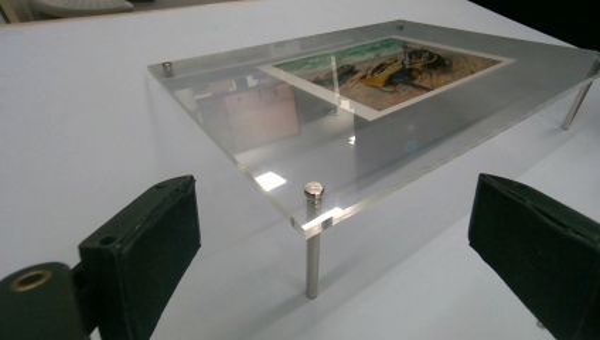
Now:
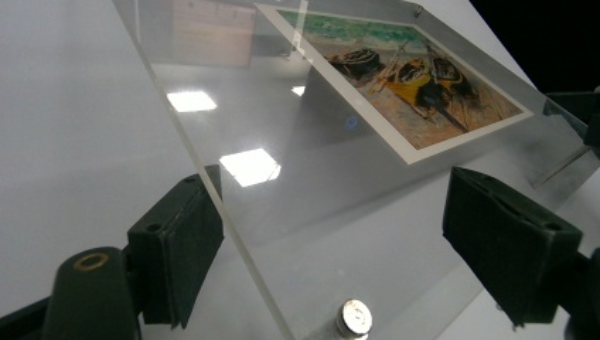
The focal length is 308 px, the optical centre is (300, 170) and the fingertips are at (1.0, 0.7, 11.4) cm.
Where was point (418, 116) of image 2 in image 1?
[384, 93]
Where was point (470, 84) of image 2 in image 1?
[444, 58]
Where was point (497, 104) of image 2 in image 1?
[472, 64]
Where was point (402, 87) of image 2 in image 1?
[373, 79]
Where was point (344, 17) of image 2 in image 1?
[327, 52]
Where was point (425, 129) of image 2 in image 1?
[389, 98]
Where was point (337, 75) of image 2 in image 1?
[317, 87]
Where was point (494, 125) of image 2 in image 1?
[464, 79]
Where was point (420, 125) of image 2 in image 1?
[386, 97]
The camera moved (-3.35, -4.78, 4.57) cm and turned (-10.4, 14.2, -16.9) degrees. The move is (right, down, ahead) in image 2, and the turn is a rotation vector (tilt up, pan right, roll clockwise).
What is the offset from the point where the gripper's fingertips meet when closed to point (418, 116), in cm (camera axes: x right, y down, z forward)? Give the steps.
Same point in image 1: (384, 93)
Lens distortion: small
With the camera's turn undone = (384, 93) rotated by (10.4, -14.2, 16.9) degrees = (336, 53)
Disparity in x = 336 - 418 = -82 px
Pixels from centre = 336 - 300 = 36 px
Depth = (focal length * move right - pixels from centre * move ahead) / disparity = (308 * (-3.35) - 36 * 4.57) / (-82) = (-1031.8 - 164.52) / (-82) = -1196.32 / (-82) = 14.6 cm
Right of the camera = (x - centre x) * depth / focal length = (418 - 300) * 14.6 / 308 = 5.6 cm
Down from the camera = (y - centre y) * depth / focal length = (116 - 170) * 14.6 / 308 = -2.6 cm
Offset = (right, down, depth) - fingertips = (5.6, -2.6, 14.6) - (1.0, 0.7, 11.4) = (4.6, -3.3, 3.2) cm
Is that point where the fingertips would close? no
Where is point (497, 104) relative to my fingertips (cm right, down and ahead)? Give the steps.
Same point in image 1: (472, 64)
Lens distortion: small
With the camera's turn undone = (472, 64) rotated by (10.4, -14.2, 16.9) degrees = (420, 57)
Disparity in x = 420 - 497 = -77 px
Pixels from centre = 420 - 300 = 120 px
Depth = (focal length * move right - pixels from centre * move ahead) / disparity = (308 * (-3.35) - 120 * 4.57) / (-77) = (-1031.8 - 548.4) / (-77) = -1580.2 / (-77) = 20.5 cm
Right of the camera ≈ 13.3 cm
Down from the camera ≈ -4.4 cm
Offset = (right, down, depth) - fingertips = (13.3, -4.4, 20.5) - (1.0, 0.7, 11.4) = (12.3, -5.1, 9.1) cm
Is that point where the fingertips would close? no
